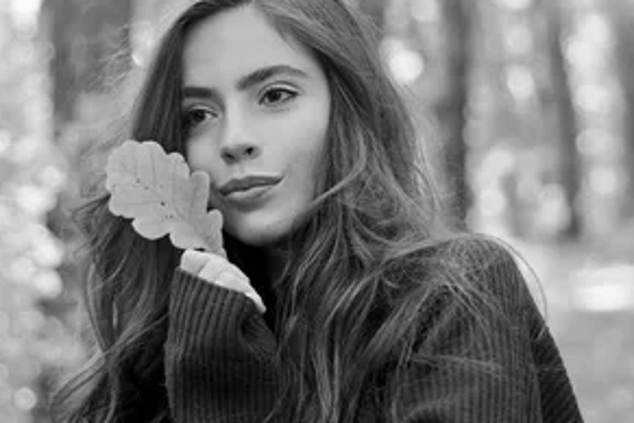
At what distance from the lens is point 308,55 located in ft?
9.41

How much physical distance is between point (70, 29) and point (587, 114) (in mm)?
40747

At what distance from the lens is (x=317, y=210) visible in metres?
2.82

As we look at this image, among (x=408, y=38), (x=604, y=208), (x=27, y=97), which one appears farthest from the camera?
(x=604, y=208)

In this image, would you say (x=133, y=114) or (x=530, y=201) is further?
(x=530, y=201)

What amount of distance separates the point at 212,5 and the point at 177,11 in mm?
70

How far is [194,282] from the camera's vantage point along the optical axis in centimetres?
264

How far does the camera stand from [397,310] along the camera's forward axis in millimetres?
2625

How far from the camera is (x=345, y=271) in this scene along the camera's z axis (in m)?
2.74

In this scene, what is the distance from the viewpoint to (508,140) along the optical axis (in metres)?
35.8

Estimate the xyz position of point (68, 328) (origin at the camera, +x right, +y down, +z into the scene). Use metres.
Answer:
(-1.34, 0.63, 7.84)

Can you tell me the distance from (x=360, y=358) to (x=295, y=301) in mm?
211

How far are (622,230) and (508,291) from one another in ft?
79.6

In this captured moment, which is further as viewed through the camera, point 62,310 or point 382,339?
point 62,310

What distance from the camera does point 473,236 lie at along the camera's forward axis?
8.95ft

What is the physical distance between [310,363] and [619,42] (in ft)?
87.2

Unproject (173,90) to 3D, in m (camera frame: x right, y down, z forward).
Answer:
(-0.29, -0.24, 2.91)

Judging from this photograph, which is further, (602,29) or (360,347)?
(602,29)

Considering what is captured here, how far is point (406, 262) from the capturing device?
2.72 meters

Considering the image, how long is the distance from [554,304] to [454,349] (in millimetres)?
16991

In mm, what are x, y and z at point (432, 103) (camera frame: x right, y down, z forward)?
(1393, -1302, 17797)

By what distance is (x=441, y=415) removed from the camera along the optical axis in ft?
7.86

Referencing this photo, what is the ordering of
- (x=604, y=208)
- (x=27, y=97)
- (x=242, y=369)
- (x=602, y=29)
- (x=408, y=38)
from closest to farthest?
(x=242, y=369) → (x=27, y=97) → (x=408, y=38) → (x=602, y=29) → (x=604, y=208)
